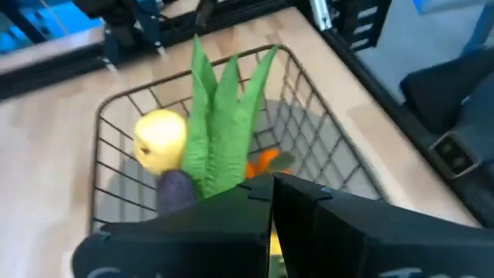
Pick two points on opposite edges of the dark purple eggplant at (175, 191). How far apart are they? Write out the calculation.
Actual span ≈ 3.4 cm
Endpoints: (156, 193), (193, 191)
Apparent span = √((193 - 156)² + (193 - 191)²) = 37 px
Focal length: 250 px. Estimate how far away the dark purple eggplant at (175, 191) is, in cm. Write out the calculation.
Depth = focal length · actual span / apparent span = 250 · 3.4 / 37 = 23.0 cm
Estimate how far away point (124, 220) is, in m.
0.359
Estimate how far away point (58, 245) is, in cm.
35.2
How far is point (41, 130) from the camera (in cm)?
50.5
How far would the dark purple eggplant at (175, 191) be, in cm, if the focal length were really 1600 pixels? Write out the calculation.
Depth = focal length · actual span / apparent span = 1600 · 3.4 / 37 = 147.0 cm
